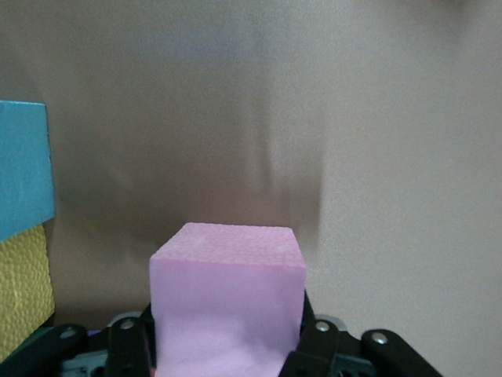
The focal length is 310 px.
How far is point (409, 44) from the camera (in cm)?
15.1
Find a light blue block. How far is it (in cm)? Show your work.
Pixel: (27, 186)
Endpoints: (27, 103), (27, 228)
Size in the image = 228 - 103 = 125 px
Actual size ≈ 6.0 cm
Depth = focal length * actual size / size in the image = 310 * 6.0 / 125 = 14.9 cm
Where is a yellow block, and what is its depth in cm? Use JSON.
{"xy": [27, 298], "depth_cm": 15.9}
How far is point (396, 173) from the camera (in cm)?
16.5
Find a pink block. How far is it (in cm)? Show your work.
Pixel: (227, 283)
Endpoints: (151, 300), (303, 300)
Size in the image = 303 - 151 = 152 px
Actual size ≈ 5.6 cm
Depth = focal length * actual size / size in the image = 310 * 5.6 / 152 = 11.4 cm
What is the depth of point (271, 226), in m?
0.170
